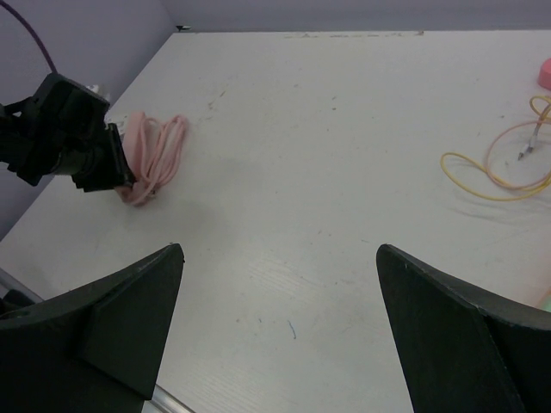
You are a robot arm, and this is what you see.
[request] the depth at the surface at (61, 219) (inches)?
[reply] 26.2 inches.
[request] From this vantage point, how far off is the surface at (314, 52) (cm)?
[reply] 66.7 centimeters.
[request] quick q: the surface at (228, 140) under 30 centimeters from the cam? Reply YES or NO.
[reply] NO.
